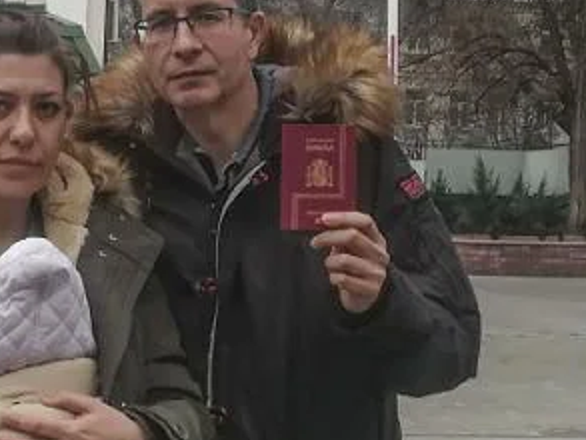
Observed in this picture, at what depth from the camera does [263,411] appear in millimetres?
2305

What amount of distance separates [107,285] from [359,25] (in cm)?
74

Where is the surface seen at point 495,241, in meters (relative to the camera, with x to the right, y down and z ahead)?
(4.06, 0.43, 27.94)

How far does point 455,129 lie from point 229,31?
45470 mm

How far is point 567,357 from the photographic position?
50.7ft

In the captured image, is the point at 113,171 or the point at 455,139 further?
the point at 455,139

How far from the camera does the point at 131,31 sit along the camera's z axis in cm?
258

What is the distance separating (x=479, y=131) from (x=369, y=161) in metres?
49.7

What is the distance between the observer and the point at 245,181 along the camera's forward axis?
7.66ft

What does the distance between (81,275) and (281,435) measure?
438 millimetres

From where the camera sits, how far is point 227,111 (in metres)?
2.40

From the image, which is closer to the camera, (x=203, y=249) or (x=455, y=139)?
(x=203, y=249)

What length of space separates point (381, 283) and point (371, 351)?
0.18 meters

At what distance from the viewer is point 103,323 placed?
7.17ft

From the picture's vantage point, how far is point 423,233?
236cm

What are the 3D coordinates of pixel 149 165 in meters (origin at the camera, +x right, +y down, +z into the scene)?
(-0.26, -0.10, 2.43)

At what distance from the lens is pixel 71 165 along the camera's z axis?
2352mm

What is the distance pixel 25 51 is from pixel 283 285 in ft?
1.90

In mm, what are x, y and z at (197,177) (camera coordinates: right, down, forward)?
(-168, -76, 2385)

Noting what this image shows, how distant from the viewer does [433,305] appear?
7.49 feet
